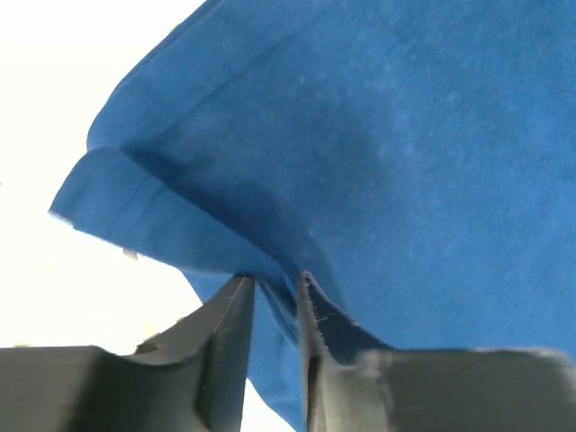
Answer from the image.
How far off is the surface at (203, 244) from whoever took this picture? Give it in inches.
6.1 in
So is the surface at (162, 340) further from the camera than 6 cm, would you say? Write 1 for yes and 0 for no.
1
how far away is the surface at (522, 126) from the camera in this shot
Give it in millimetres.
150 mm
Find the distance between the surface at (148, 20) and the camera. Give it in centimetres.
13.8 cm
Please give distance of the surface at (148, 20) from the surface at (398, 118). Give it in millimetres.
109 mm
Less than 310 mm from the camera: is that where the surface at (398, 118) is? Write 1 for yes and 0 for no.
1
